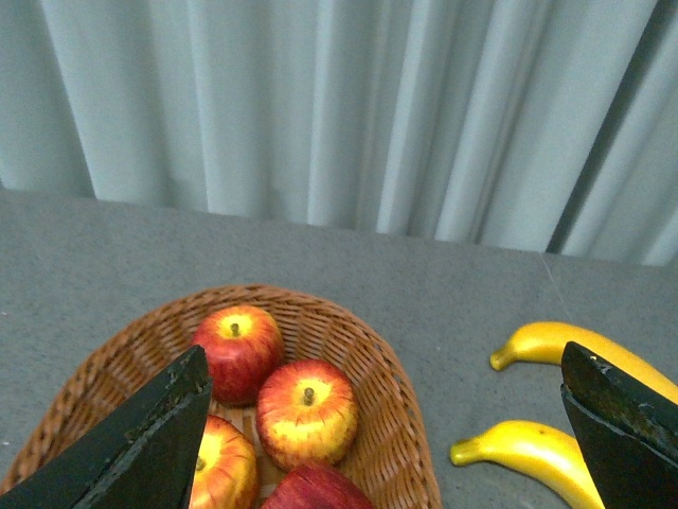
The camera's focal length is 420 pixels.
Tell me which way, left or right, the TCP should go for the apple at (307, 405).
left
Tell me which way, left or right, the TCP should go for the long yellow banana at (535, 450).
right
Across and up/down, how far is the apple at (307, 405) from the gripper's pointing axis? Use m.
left: 0.03 metres, down: 0.15 metres
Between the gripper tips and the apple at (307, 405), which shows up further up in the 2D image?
the gripper tips
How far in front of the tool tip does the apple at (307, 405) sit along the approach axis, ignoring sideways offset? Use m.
0.11 metres
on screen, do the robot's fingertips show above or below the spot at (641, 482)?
above
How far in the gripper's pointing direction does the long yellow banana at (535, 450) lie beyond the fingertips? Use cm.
12 centimetres
